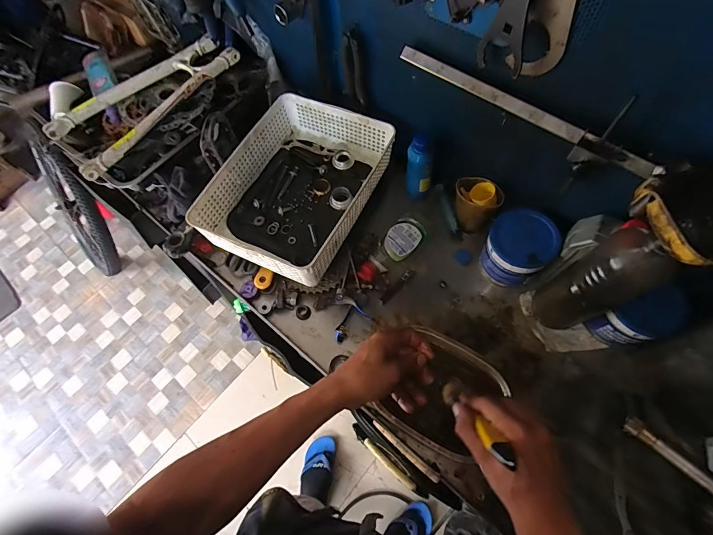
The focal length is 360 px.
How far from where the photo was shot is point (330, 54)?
0.668 m

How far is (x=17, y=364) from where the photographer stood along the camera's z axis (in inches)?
58.65

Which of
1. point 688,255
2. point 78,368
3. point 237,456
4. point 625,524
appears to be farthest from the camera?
point 78,368

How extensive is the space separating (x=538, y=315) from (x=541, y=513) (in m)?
0.330

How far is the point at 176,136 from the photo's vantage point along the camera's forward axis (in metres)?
0.701

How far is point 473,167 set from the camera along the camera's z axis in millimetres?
650

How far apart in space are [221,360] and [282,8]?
125.7cm

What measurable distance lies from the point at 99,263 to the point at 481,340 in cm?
175.7

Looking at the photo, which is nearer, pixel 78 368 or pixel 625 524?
pixel 625 524

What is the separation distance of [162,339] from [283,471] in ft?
2.471

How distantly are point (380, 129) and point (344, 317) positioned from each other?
350 millimetres

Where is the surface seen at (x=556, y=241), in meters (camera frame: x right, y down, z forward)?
(0.307, -0.040, 0.554)

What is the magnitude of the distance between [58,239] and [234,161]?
64.61 inches

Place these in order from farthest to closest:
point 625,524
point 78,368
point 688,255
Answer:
point 78,368 > point 625,524 > point 688,255

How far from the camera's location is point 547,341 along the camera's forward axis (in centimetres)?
57.4

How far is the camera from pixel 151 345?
1517 millimetres

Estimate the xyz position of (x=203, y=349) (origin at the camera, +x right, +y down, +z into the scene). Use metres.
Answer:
(-0.639, 0.340, 1.506)

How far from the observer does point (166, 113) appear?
0.690 m

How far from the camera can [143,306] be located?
159.9 centimetres

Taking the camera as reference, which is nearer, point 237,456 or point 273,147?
point 237,456

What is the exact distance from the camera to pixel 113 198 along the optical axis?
90.5cm

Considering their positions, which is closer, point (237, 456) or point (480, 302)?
point (237, 456)

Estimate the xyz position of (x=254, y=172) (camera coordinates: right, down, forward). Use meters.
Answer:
(-0.201, -0.186, 0.709)
